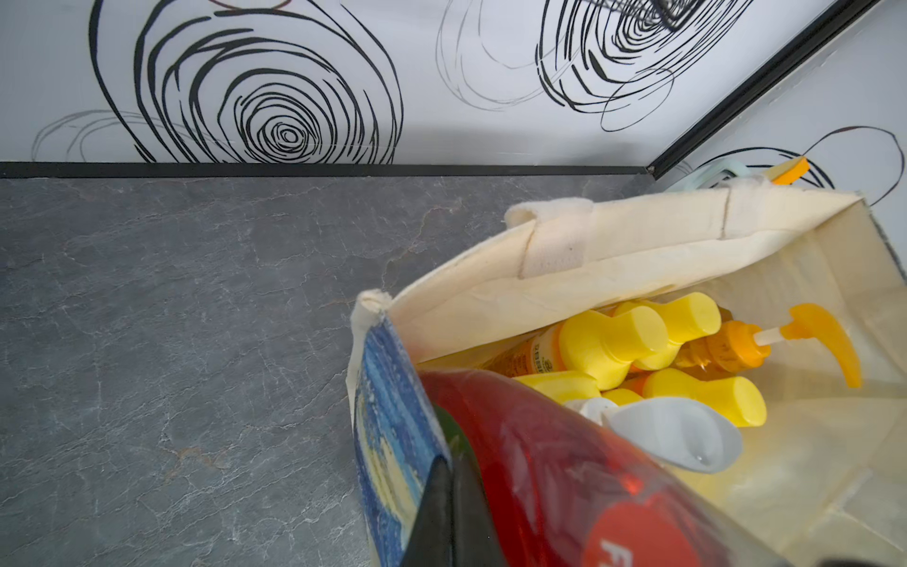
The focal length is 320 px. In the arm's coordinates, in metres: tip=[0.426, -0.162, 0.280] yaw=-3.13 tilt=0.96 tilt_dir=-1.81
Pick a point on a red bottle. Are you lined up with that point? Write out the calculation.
Red bottle: at (587, 504)
Spot straight below the gripper: (450, 466)
Offset right in the picture ≈ 0.017 m
Offset up in the picture ≈ -0.006 m
Picture right, in the arm's axes = (cos(yaw), sin(yaw)) = (cos(-3.13), sin(-3.13)) = (-1.000, -0.012)
Picture up, in the arm's axes = (-sin(yaw), cos(yaw)) = (0.012, -1.000)
Move = offset right × picture right + offset up × picture up = 0.017 × (-1.000, -0.012) + (-0.006) × (0.012, -1.000) = (-0.017, 0.006) m
Goal = tip + move = (0.426, -0.162) + (-0.017, 0.006) = (0.409, -0.156) m
Length of the move = √((-0.017)² + 0.006²) = 0.018 m
Lined up (within 0.02 m)? 0.018 < 0.02, so yes
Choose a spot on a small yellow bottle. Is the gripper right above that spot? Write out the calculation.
Small yellow bottle: at (732, 396)
Spot straight below the gripper: (450, 466)
Offset right in the picture ≈ 0.192 m
Offset up in the picture ≈ 0.031 m
Picture right, in the arm's axes = (cos(yaw), sin(yaw)) = (cos(-3.13), sin(-3.13)) = (-1.000, -0.012)
Picture up, in the arm's axes = (-sin(yaw), cos(yaw)) = (0.012, -1.000)
Move = offset right × picture right + offset up × picture up = 0.192 × (-1.000, -0.012) + 0.031 × (0.012, -1.000) = (-0.192, -0.033) m
Goal = tip + move = (0.426, -0.162) + (-0.192, -0.033) = (0.234, -0.195) m
Length of the move = √((-0.192)² + (-0.033)²) = 0.195 m
Lined up (within 0.02 m)? 0.195 ≥ 0.02, so no
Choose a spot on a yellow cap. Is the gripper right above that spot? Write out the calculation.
Yellow cap: at (568, 384)
Spot straight below the gripper: (450, 466)
Offset right in the picture ≈ 0.092 m
Offset up in the picture ≈ 0.036 m
Picture right, in the arm's axes = (cos(yaw), sin(yaw)) = (cos(-3.13), sin(-3.13)) = (-1.000, -0.012)
Picture up, in the arm's axes = (-sin(yaw), cos(yaw)) = (0.012, -1.000)
Move = offset right × picture right + offset up × picture up = 0.092 × (-1.000, -0.012) + 0.036 × (0.012, -1.000) = (-0.092, -0.037) m
Goal = tip + move = (0.426, -0.162) + (-0.092, -0.037) = (0.334, -0.199) m
Length of the move = √((-0.092)² + (-0.037)²) = 0.099 m
Lined up (within 0.02 m)? 0.099 ≥ 0.02, so no
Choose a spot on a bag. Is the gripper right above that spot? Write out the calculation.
Bag: at (763, 244)
Spot straight below the gripper: (450, 466)
Offset right in the picture ≈ 0.248 m
Offset up in the picture ≈ 0.130 m
Picture right, in the arm's axes = (cos(yaw), sin(yaw)) = (cos(-3.13), sin(-3.13)) = (-1.000, -0.012)
Picture up, in the arm's axes = (-sin(yaw), cos(yaw)) = (0.012, -1.000)
Move = offset right × picture right + offset up × picture up = 0.248 × (-1.000, -0.012) + 0.130 × (0.012, -1.000) = (-0.246, -0.133) m
Goal = tip + move = (0.426, -0.162) + (-0.246, -0.133) = (0.180, -0.295) m
Length of the move = √((-0.246)² + (-0.133)²) = 0.280 m
Lined up (within 0.02 m)? 0.280 ≥ 0.02, so no
